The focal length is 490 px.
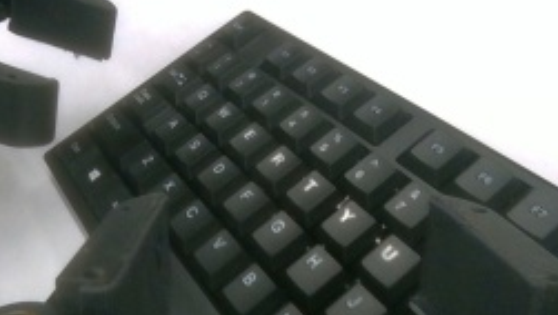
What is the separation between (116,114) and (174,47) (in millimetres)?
76

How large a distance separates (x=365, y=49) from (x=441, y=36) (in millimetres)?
36

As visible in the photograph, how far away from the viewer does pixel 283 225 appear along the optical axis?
0.536 feet

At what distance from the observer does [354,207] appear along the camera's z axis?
6.33 inches

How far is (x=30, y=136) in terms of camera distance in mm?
146

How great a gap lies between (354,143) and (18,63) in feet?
0.809

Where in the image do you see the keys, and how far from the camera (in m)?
(316,251), 0.154 m

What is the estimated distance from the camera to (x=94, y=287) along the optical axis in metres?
0.064

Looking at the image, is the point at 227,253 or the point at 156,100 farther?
the point at 156,100

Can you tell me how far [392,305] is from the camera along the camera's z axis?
0.140m

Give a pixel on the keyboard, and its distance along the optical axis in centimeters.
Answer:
(201, 143), 19.8 centimeters

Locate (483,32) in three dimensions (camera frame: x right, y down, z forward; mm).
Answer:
(95, -58, 236)

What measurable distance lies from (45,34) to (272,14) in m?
0.129

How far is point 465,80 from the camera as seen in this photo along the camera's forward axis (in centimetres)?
21.8

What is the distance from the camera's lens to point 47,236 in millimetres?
211

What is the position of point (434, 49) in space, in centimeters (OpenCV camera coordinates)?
(7.3, -5.0, 23.5)

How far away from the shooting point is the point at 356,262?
0.499ft

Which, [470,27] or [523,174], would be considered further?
[470,27]
